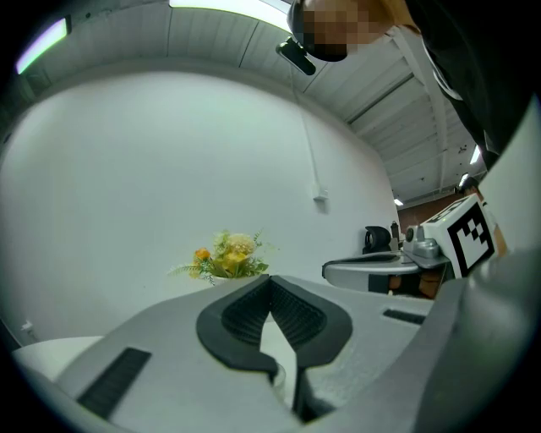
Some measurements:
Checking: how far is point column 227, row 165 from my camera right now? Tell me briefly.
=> Point column 227, row 165 appears at a camera distance of 47.9 centimeters.
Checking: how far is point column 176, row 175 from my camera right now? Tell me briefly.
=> Point column 176, row 175 appears at a camera distance of 38.7 centimeters.
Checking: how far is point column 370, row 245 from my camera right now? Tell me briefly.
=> Point column 370, row 245 appears at a camera distance of 68.3 centimeters.
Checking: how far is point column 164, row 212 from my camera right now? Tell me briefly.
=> Point column 164, row 212 appears at a camera distance of 35.2 centimeters.
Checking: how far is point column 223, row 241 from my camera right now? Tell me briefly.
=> Point column 223, row 241 appears at a camera distance of 23.8 centimeters.
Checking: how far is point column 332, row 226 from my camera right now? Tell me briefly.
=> Point column 332, row 226 appears at a camera distance of 65.6 centimeters.
